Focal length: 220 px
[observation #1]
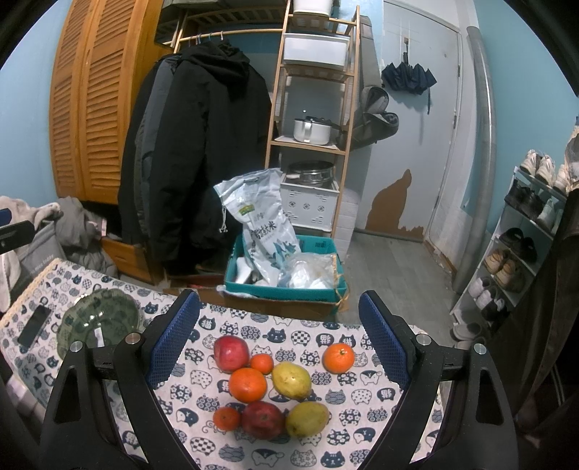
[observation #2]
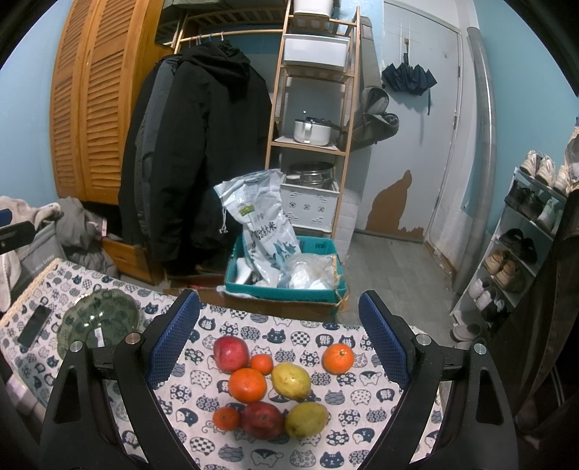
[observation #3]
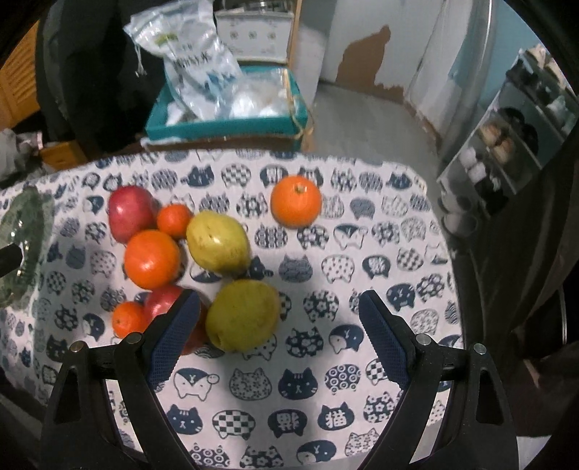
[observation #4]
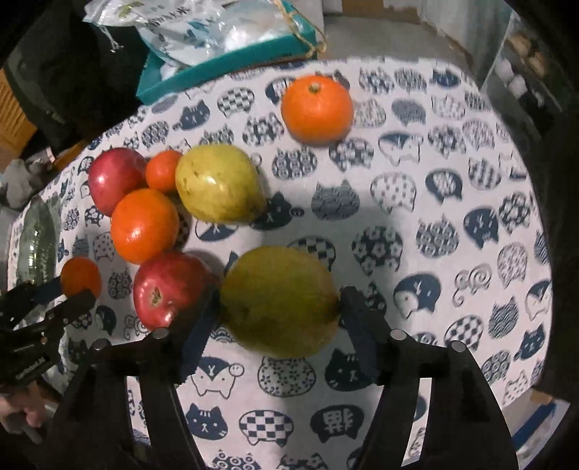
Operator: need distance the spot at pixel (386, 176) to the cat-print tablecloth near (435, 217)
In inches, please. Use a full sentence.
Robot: The estimated distance from the cat-print tablecloth near (435, 217) to the spot at pixel (386, 176) is 2.2 inches.
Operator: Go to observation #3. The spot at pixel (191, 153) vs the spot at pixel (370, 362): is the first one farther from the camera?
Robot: Yes.
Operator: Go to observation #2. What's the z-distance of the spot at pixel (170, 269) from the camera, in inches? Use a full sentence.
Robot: The spot at pixel (170, 269) appears at a camera distance of 37.2 inches.
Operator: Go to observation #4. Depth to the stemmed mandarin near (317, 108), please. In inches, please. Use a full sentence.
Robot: The estimated depth of the stemmed mandarin near (317, 108) from the camera is 5.9 inches.
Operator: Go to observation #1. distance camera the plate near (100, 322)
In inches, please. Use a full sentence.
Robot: The distance from the camera to the plate near (100, 322) comes out to 15.2 inches.
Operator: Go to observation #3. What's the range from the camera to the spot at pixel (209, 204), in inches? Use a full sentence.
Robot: The spot at pixel (209, 204) lies at roughly 11.4 inches from the camera.
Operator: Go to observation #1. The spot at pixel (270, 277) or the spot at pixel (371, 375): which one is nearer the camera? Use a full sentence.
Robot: Checking the spot at pixel (270, 277) against the spot at pixel (371, 375), the one with less depth is the spot at pixel (371, 375).
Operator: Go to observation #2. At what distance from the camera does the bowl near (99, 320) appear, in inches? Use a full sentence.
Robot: The bowl near (99, 320) sits 15.4 inches from the camera.
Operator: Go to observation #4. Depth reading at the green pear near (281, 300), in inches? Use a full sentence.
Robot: In camera coordinates, the green pear near (281, 300) has a depth of 3.6 inches.
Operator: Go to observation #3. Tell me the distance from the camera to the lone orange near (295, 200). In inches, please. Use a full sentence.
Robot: The z-distance from the camera to the lone orange near (295, 200) is 9.7 inches.
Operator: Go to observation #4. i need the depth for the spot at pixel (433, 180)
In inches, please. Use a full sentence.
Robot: The depth of the spot at pixel (433, 180) is 6.3 inches.
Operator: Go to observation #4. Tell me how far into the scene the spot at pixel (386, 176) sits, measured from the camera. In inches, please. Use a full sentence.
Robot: The z-distance from the camera to the spot at pixel (386, 176) is 6.9 inches.
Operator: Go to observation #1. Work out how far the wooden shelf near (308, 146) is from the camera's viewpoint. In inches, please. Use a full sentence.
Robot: The wooden shelf near (308, 146) lies at roughly 30.1 inches from the camera.
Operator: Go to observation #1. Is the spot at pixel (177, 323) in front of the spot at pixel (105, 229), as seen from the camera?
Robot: Yes.
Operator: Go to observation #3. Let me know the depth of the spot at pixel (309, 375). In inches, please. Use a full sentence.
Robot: Looking through the camera, the spot at pixel (309, 375) is about 7.9 inches away.
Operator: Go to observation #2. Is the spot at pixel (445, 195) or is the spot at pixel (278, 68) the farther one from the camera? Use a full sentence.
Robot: Seen from the camera, of the spot at pixel (445, 195) and the spot at pixel (278, 68) the further one is the spot at pixel (445, 195).
